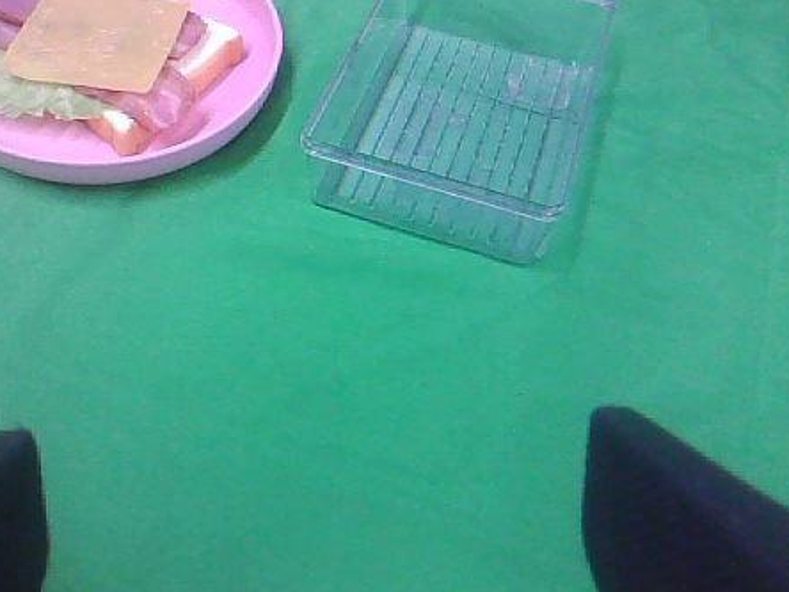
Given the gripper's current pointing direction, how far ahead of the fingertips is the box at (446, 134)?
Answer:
approx. 396 millimetres
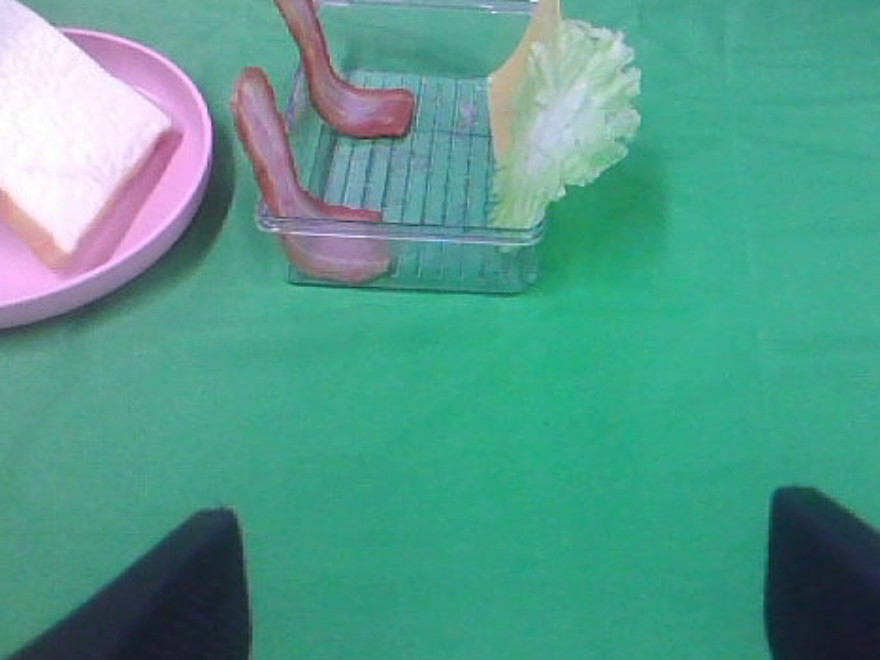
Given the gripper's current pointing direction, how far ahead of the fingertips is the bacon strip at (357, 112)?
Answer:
approx. 440 millimetres
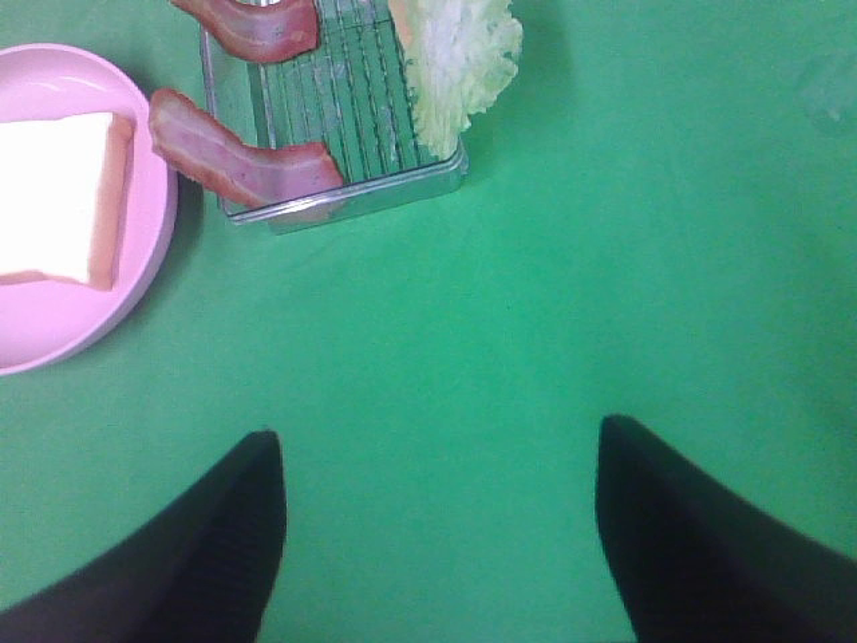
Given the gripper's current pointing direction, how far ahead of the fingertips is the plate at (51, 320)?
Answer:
approx. 276 millimetres
